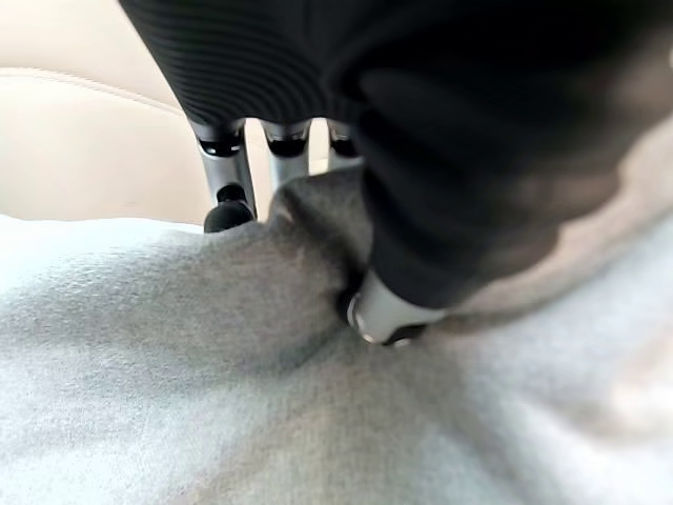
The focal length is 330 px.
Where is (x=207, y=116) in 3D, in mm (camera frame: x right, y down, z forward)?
(-37, -43, 91)

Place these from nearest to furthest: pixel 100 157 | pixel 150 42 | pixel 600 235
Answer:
pixel 150 42
pixel 600 235
pixel 100 157

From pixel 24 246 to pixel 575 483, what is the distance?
18.2 centimetres

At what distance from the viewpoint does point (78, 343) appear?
98 millimetres

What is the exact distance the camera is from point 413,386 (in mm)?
103

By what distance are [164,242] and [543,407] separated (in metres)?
0.124

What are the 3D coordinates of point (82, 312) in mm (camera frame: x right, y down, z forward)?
(-77, 12, 97)

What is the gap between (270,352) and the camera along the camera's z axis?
10.5cm

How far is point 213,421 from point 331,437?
0.036 meters

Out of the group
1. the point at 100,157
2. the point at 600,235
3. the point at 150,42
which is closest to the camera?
the point at 150,42

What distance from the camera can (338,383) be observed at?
10.5 cm

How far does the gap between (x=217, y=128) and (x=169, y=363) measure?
0.074 m

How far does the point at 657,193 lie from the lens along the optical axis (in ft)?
0.266

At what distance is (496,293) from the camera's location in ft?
0.318

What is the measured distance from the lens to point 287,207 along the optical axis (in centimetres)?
10.3

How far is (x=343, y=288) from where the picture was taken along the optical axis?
0.348 feet

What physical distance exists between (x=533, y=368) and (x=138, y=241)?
4.96 inches

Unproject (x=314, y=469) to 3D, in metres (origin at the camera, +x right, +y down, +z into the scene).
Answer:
(-0.008, 0.057, 0.095)

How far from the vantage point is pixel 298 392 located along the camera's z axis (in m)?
0.105

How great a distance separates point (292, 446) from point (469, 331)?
6.4 cm

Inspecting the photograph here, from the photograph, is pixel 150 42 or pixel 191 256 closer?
pixel 150 42

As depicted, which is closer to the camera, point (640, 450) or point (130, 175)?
point (640, 450)
